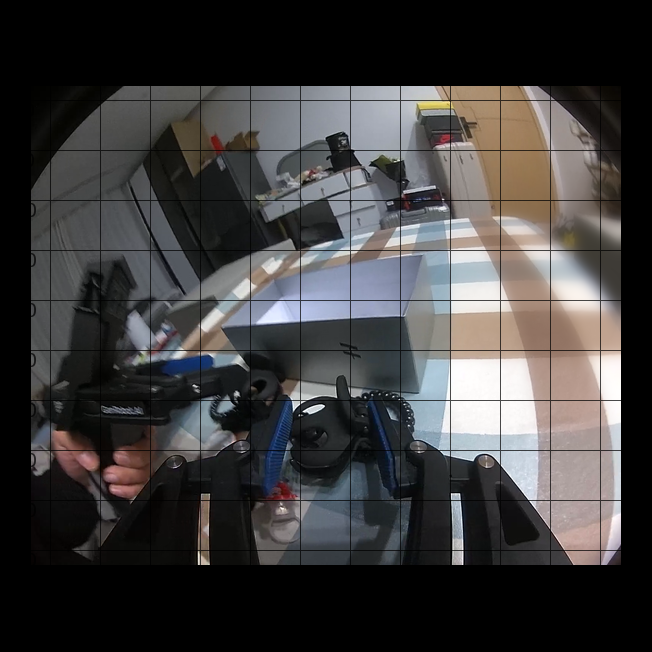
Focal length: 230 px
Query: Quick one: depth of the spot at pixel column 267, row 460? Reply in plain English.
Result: The distance between the lens and the spot at pixel column 267, row 460 is 6.7 cm.
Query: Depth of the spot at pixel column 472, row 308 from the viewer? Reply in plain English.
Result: The spot at pixel column 472, row 308 lies at roughly 19.4 cm from the camera.
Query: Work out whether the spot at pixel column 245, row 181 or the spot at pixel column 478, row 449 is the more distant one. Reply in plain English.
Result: In this photo, of the spot at pixel column 245, row 181 and the spot at pixel column 478, row 449, the more distant one is the spot at pixel column 245, row 181.
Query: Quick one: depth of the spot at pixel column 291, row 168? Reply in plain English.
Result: The distance between the camera and the spot at pixel column 291, row 168 comes out to 183.4 cm.
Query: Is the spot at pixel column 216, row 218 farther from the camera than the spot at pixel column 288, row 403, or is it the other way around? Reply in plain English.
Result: Looking at the spot at pixel column 216, row 218 and the spot at pixel column 288, row 403, the one further back is the spot at pixel column 216, row 218.
